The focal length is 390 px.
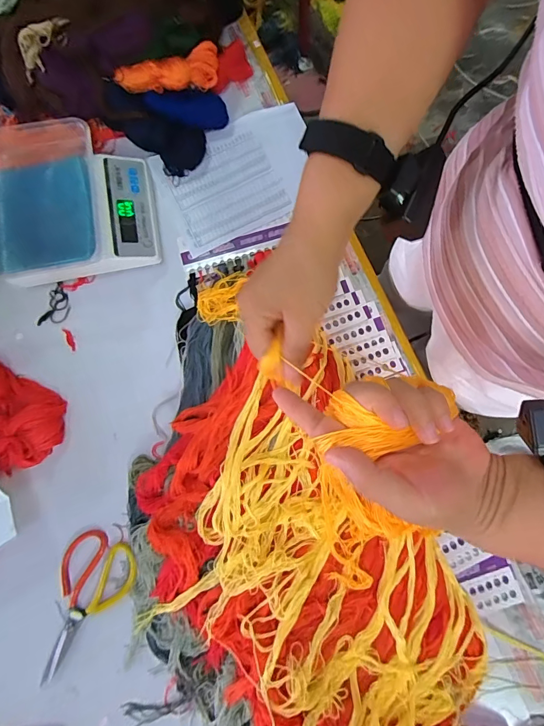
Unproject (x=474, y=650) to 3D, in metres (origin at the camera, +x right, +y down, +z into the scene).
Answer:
(0.296, 0.408, 0.580)

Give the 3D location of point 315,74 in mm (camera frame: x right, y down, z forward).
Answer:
(168, -1098, 1373)

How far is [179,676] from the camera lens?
2.075ft

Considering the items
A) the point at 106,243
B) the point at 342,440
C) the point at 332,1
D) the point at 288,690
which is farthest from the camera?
the point at 332,1

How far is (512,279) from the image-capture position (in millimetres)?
269

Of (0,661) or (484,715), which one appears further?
(0,661)

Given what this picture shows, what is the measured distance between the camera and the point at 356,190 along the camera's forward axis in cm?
26.4

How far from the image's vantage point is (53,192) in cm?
65.7

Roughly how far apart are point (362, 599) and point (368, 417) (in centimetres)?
43.2

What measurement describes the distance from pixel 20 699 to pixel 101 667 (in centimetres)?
11.7

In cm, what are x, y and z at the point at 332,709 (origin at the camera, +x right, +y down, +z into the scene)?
(8.3, 43.3, 54.2)

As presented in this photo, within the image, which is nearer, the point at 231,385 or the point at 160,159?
the point at 231,385

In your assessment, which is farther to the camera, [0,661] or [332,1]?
[332,1]

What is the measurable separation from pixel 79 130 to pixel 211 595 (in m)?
0.74

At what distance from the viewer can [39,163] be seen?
2.240 ft

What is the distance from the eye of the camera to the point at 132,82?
0.67m

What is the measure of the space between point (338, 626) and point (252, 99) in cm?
89.1

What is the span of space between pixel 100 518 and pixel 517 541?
0.62m

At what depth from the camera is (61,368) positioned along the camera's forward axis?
27.99 inches

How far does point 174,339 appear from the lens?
69.6 cm

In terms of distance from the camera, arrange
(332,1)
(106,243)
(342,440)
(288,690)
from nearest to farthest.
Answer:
(342,440) → (288,690) → (106,243) → (332,1)

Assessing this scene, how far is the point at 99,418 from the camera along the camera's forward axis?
693 mm

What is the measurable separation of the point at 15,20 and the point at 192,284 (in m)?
0.46
